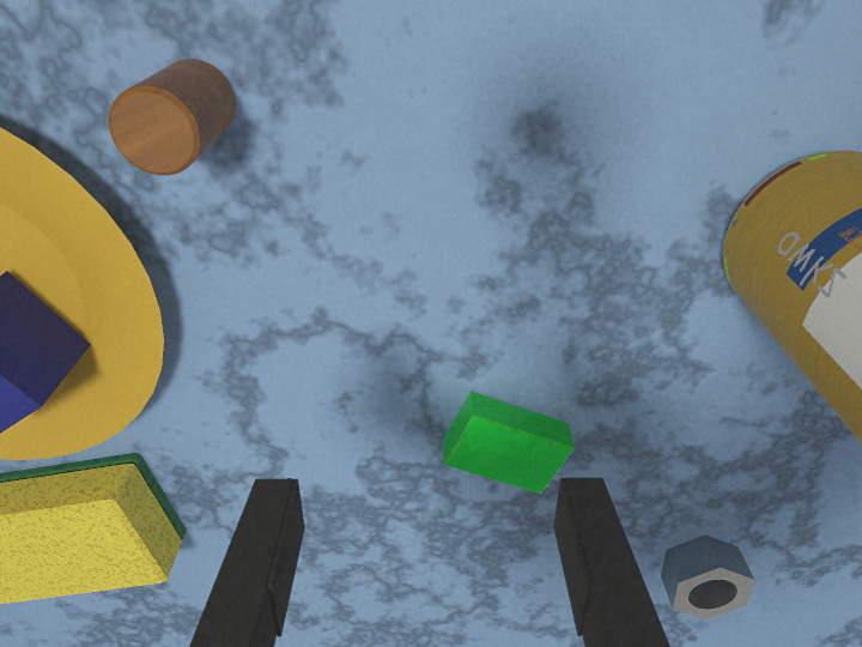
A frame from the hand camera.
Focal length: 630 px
How far is the sponge at [84, 528] beyond where the jaws currently end, along the gripper axis in cm? Tell me briefly.
About 9.5 centimeters along the axis.

How far is the cylinder at [171, 116] beyond where the jaws currently end, along the gripper axis in cm? Tell me briefly.
About 7.5 centimeters along the axis.

How far is the block at [507, 443] beyond where the jaws currently end, along the gripper axis in cm? Tell me briefly.
About 10.6 centimeters along the axis.

How far is the nut at [702, 567] beyond where the jaws currently end, along the gripper axis in cm? Tell me briefly.
About 11.2 centimeters along the axis.

How far is point [310, 360] beyond where the jaws currently end, along the gripper axis in cm? Tell me briefly.
About 12.3 centimeters along the axis.

How far is point [64, 265] beyond where the jaws currently end, along the gripper axis in cm? Tell me briefly.
About 11.7 centimeters along the axis.

Is the target, the nut at [702, 567], left or right of where the fingers are? Tell me briefly.
Right, no doubt.

Along the gripper frame's vertical axis, how far is the cylinder at [171, 116] from where the gripper points in cm? Tell me briefly.
Looks like 7.2 centimeters up.

